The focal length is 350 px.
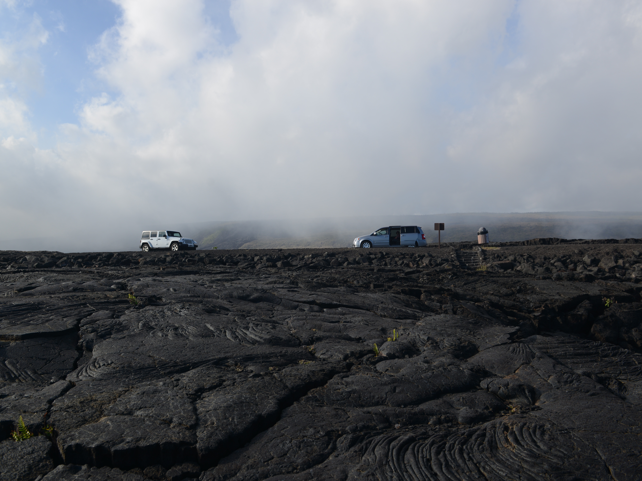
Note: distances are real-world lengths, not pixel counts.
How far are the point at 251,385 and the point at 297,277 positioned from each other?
8.82 meters

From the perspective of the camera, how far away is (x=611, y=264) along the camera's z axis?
641 inches

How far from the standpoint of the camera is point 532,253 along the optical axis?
19.3 metres

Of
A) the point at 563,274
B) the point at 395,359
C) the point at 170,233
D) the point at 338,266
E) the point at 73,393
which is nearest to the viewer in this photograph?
the point at 73,393

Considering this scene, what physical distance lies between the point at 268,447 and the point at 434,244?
2590 centimetres

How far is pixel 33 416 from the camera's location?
4.22 meters

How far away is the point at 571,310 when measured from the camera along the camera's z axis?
33.3ft

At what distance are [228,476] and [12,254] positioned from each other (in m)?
25.4

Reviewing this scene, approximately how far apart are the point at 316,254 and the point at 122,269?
399 inches

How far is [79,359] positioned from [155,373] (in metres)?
1.59

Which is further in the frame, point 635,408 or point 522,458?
point 635,408

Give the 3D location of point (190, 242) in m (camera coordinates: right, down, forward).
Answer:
(-11.73, 0.17, 31.79)

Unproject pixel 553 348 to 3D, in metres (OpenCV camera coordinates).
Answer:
(4.59, 2.13, 6.83)

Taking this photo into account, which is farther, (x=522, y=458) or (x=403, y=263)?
(x=403, y=263)

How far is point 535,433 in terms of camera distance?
13.3 feet

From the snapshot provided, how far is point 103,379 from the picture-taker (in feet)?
16.8

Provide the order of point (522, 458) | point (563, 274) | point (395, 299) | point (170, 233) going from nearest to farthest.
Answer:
1. point (522, 458)
2. point (395, 299)
3. point (563, 274)
4. point (170, 233)

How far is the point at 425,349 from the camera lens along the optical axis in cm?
670

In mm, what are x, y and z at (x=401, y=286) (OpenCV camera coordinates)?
(2874, 1664, 12476)

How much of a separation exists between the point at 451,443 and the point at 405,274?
11.5m

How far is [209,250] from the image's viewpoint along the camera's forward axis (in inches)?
997

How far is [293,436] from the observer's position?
4.00 m

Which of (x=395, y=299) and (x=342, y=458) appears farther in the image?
(x=395, y=299)
